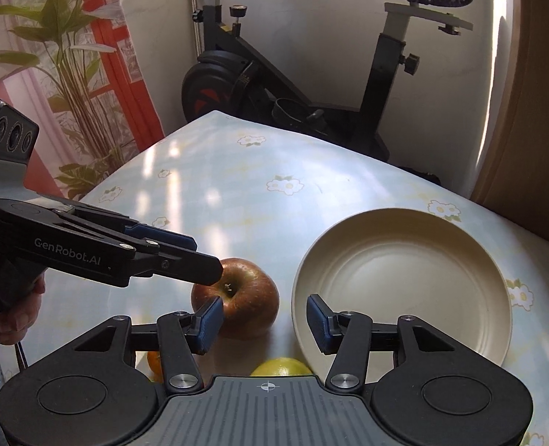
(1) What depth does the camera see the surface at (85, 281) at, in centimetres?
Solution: about 26.8 centimetres
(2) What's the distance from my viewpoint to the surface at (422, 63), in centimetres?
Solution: about 67.8 centimetres
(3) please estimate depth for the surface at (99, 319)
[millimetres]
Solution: about 232 millimetres
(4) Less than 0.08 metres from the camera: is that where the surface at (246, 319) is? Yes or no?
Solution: no
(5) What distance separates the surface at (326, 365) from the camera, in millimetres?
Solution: about 172 millimetres
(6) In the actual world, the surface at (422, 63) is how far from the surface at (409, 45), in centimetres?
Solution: about 7.2 centimetres
